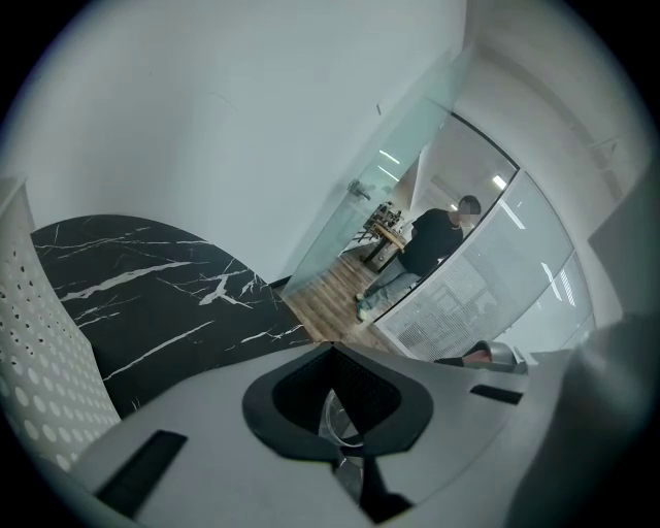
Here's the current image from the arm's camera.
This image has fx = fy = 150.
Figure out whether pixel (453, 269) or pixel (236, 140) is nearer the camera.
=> Pixel (236, 140) is nearer the lens.
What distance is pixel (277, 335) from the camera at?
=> Depth: 10.5 inches.
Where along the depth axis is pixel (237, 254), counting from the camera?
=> Roughly 24.9 inches from the viewpoint.
